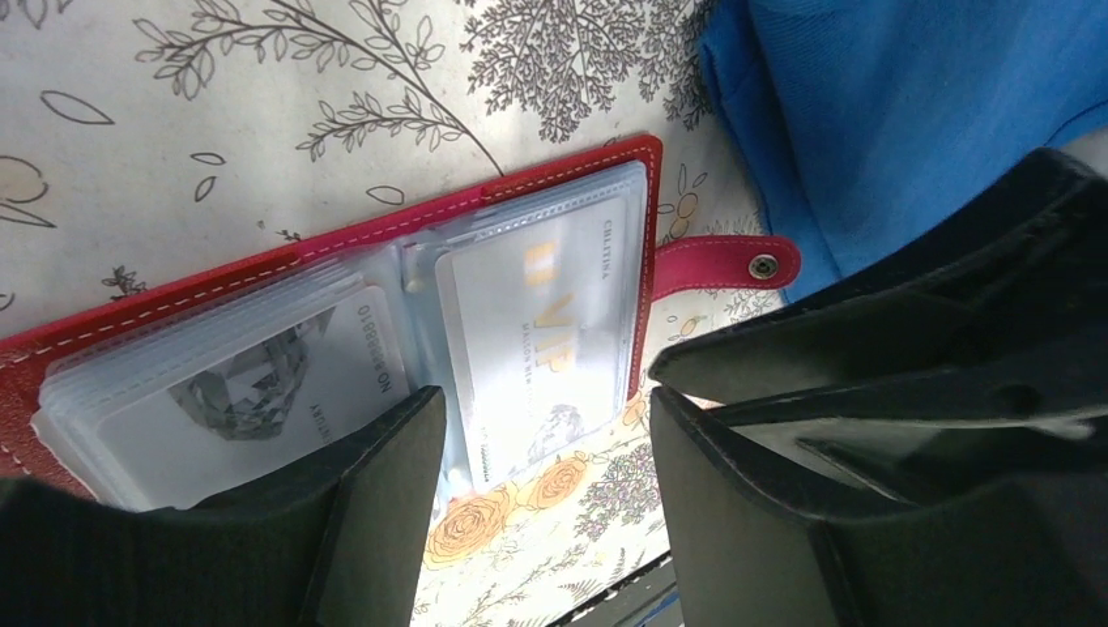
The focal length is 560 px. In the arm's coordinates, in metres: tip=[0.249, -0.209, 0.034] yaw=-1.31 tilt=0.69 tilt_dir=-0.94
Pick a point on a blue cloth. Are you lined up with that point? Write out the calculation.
Blue cloth: at (886, 98)
Spot straight below the gripper: (518, 362)
Offset right in the image ≈ 0.120 m
Offset up in the image ≈ 0.058 m
Image right, in the arm's axes = (cos(yaw), sin(yaw)) = (cos(-1.31), sin(-1.31)) = (0.258, -0.966)
Image up, in the arm's axes = (-sin(yaw), cos(yaw)) = (0.966, 0.258)
Move = offset right × image right + offset up × image up = 0.120 × (0.258, -0.966) + 0.058 × (0.966, 0.258) = (0.087, -0.101) m
Goal = tip + move = (0.249, -0.209) + (0.087, -0.101) = (0.336, -0.310) m
Distance to move = √(0.087² + (-0.101)²) = 0.133 m
Lined up (within 0.02 m)? 0.133 ≥ 0.02, so no
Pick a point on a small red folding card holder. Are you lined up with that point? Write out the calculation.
Small red folding card holder: at (732, 260)
Spot straight below the gripper: (518, 362)
Offset right in the image ≈ 0.083 m
Offset up in the image ≈ 0.007 m
Image right, in the arm's axes = (cos(yaw), sin(yaw)) = (cos(-1.31), sin(-1.31)) = (0.258, -0.966)
Image up, in the arm's axes = (-sin(yaw), cos(yaw)) = (0.966, 0.258)
Move = offset right × image right + offset up × image up = 0.083 × (0.258, -0.966) + 0.007 × (0.966, 0.258) = (0.028, -0.078) m
Goal = tip + move = (0.249, -0.209) + (0.028, -0.078) = (0.277, -0.287) m
Distance to move = √(0.028² + (-0.078)²) = 0.083 m
Lined up (within 0.02 m)? 0.083 ≥ 0.02, so no
